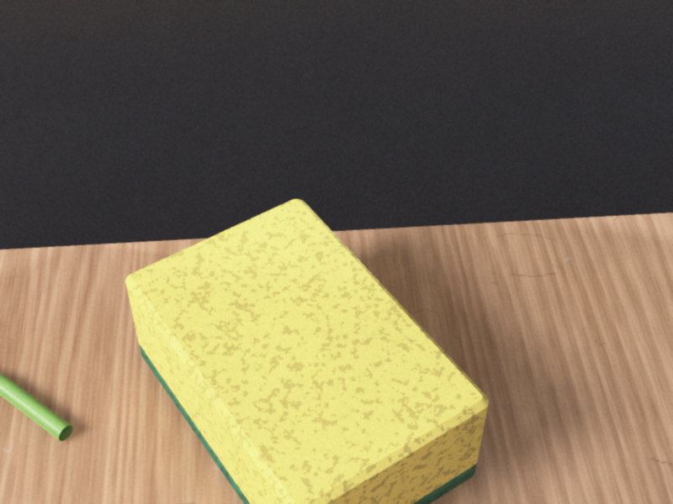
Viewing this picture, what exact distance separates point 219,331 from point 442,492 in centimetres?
8.4

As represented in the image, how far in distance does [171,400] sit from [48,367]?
45 mm

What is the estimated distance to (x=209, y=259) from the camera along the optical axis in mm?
336

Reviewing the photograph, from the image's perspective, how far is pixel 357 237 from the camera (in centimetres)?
39.9

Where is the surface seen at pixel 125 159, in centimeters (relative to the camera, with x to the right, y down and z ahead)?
(-9.6, -4.3, 48.1)

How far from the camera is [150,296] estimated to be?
0.325m

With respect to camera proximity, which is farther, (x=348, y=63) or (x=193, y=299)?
(x=348, y=63)

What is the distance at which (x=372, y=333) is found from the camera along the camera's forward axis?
31.5 cm

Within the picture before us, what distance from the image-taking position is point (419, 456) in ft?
0.965

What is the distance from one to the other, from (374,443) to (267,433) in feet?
0.097

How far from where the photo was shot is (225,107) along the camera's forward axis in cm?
46.4

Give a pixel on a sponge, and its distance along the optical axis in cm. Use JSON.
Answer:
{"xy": [304, 369], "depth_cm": 30.6}

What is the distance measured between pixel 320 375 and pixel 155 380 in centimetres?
7.4

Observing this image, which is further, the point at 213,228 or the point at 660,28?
the point at 213,228

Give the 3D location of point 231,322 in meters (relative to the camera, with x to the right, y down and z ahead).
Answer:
(-0.032, 0.021, 0.318)

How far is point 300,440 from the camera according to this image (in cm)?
29.0

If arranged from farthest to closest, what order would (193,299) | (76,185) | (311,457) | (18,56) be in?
(76,185) > (18,56) > (193,299) > (311,457)

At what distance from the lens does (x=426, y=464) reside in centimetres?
30.1
